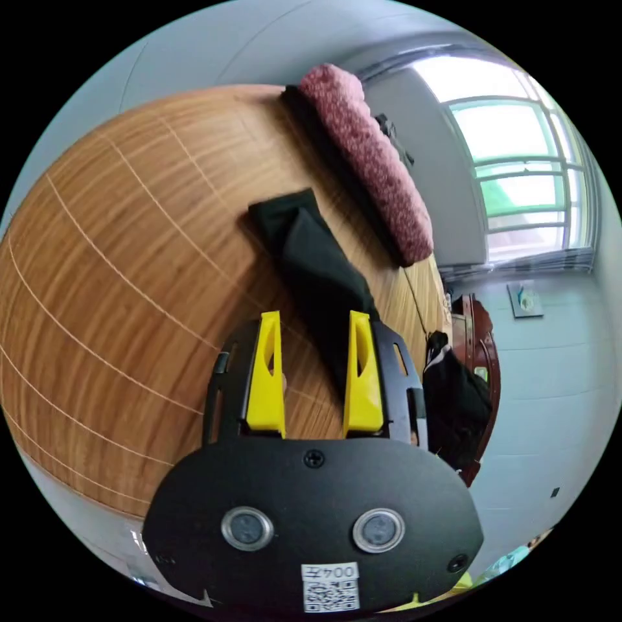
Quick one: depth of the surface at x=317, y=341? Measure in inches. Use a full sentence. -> The surface at x=317, y=341 has a depth from the camera of 10.8 in.
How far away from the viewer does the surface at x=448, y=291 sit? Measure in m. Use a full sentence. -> In this image, the depth of the surface at x=448, y=291 is roughly 2.041 m.
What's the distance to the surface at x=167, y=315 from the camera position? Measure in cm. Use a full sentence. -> The depth of the surface at x=167, y=315 is 13.7 cm.
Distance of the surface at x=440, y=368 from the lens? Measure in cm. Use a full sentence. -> Looking through the camera, the surface at x=440, y=368 is about 86.7 cm away.
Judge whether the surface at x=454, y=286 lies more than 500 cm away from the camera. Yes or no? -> no
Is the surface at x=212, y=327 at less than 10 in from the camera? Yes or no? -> yes
